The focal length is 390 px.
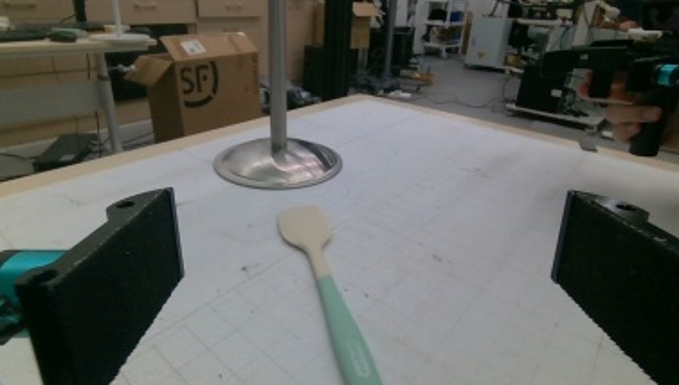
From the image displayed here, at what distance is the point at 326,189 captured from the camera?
1.333 ft

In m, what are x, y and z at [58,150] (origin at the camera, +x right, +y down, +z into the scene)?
(-1.475, -0.222, 1.989)

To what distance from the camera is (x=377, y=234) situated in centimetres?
33.4

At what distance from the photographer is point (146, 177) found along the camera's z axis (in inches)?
16.09

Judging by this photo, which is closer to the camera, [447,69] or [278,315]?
[278,315]

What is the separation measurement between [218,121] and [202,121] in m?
0.099

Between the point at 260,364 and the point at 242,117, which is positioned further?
the point at 242,117

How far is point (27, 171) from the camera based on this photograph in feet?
5.999

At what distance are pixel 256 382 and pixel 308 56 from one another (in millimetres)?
3367

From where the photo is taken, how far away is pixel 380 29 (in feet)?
12.037

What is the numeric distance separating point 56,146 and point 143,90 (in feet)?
2.336

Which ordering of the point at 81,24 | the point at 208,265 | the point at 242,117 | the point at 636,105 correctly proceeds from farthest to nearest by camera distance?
the point at 242,117, the point at 81,24, the point at 636,105, the point at 208,265

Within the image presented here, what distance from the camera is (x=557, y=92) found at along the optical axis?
286.4cm

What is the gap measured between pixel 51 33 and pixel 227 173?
1396 millimetres

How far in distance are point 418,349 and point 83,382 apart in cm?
20.0

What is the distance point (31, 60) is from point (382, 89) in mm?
2564

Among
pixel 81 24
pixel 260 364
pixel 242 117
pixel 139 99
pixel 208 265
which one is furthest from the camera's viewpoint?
pixel 139 99

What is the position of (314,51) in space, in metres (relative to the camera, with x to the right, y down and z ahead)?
(-0.215, -1.197, 3.275)

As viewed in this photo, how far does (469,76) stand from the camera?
4556mm

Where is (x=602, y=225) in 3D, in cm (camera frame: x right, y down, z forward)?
(5.4, 0.7, 8.2)

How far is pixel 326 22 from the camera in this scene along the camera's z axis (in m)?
1.566

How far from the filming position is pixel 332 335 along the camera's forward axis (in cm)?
23.2

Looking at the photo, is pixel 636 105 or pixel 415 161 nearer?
pixel 636 105
